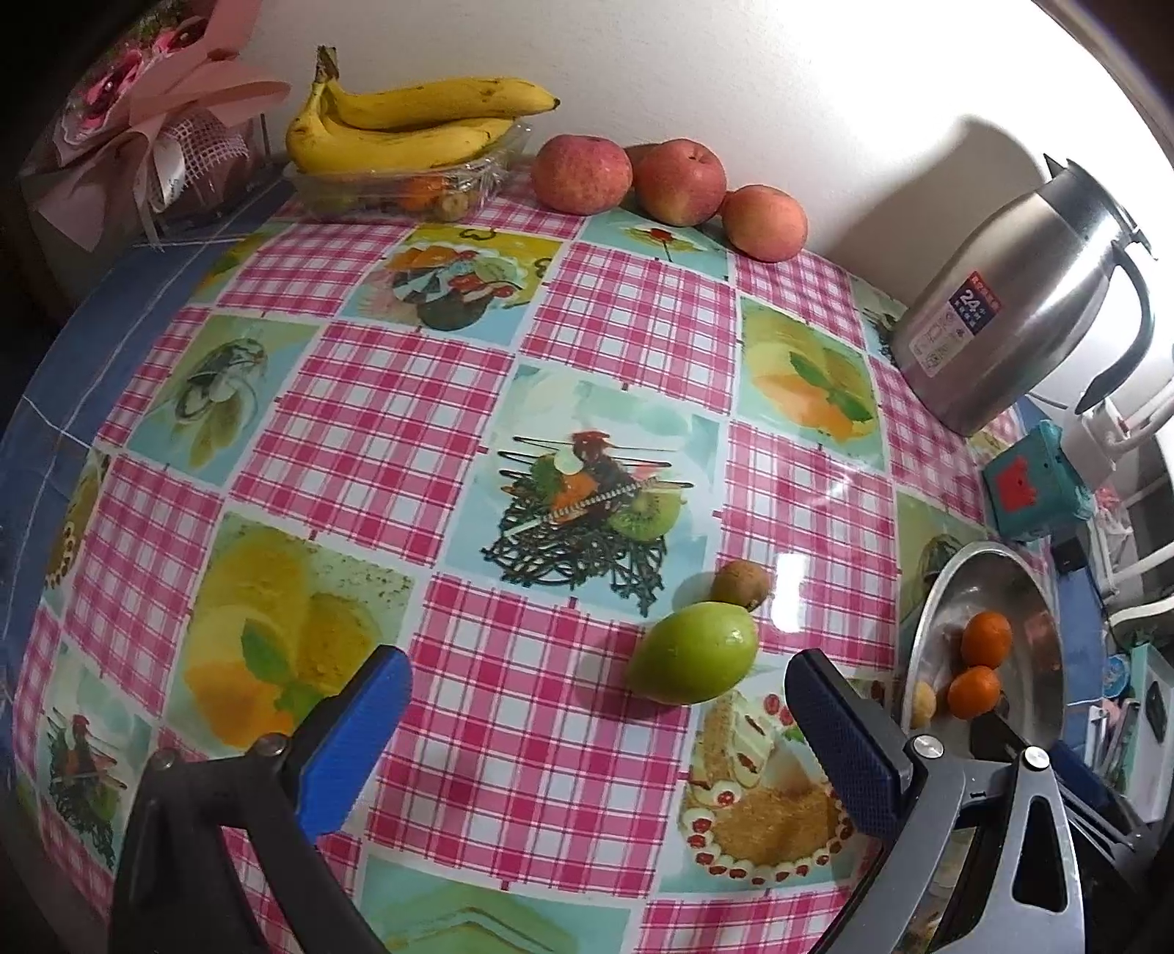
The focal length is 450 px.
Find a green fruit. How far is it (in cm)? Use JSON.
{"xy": [698, 650], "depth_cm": 15.7}
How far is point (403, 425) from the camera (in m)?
0.21
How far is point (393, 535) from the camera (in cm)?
18.8
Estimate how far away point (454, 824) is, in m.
0.15
